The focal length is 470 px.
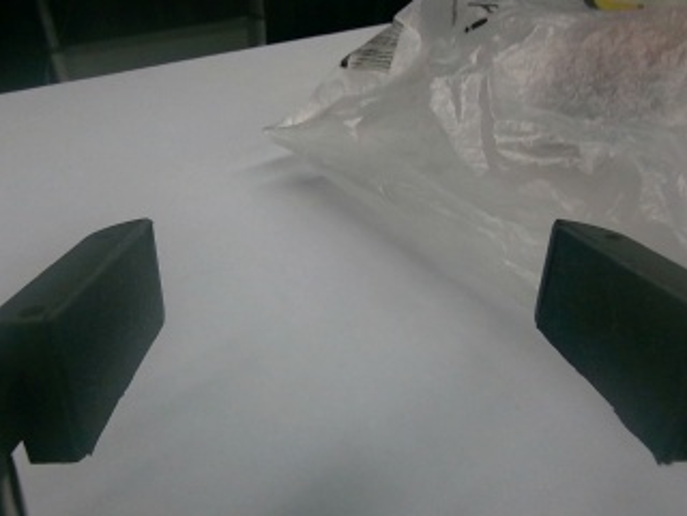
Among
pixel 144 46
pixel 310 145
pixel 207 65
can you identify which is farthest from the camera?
pixel 144 46

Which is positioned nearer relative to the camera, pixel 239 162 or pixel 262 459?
pixel 262 459

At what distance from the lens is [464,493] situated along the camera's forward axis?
0.136 m

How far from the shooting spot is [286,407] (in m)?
0.153

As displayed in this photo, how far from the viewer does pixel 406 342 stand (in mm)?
179

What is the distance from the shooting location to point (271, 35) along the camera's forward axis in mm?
1734

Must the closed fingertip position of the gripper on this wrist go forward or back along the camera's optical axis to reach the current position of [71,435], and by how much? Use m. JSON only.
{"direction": "back", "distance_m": 0.045}

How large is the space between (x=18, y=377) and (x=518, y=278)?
188 millimetres

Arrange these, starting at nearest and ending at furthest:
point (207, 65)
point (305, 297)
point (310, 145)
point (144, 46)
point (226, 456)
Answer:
point (226, 456) → point (305, 297) → point (310, 145) → point (207, 65) → point (144, 46)

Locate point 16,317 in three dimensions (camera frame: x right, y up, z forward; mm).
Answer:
(-46, -8, 63)

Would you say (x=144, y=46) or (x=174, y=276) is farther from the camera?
(x=144, y=46)

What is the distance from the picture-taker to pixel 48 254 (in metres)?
0.203

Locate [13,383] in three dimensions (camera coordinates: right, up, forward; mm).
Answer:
(-48, -18, 64)

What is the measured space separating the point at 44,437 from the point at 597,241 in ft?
0.332

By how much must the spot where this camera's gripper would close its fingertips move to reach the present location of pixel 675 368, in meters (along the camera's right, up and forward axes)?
(0.048, -0.009, -0.040)

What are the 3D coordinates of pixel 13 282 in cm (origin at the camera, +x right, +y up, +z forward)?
(-13.9, -1.0, 18.8)

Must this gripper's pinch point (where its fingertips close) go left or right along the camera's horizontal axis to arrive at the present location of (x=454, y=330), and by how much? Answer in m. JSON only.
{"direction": "right", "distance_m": 0.040}

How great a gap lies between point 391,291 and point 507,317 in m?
0.047

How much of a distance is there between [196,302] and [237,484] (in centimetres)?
7.9

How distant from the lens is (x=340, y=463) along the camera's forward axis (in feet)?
0.460

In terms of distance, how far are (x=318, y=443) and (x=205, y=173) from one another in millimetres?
180

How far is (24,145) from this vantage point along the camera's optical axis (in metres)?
0.283

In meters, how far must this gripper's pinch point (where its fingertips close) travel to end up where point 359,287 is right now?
0.088

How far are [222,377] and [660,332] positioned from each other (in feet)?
0.424

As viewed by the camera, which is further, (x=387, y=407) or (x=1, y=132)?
(x=1, y=132)

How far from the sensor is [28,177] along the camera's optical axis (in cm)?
25.2

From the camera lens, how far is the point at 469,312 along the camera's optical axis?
0.631ft
